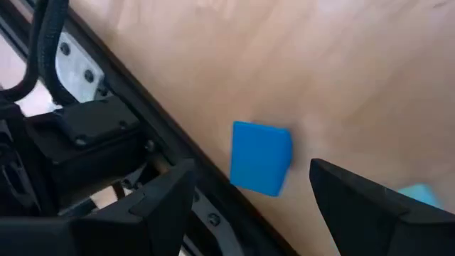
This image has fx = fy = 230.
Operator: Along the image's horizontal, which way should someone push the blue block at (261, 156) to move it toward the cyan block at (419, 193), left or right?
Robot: right
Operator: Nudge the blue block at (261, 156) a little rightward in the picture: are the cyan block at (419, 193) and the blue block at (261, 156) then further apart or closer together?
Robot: closer together
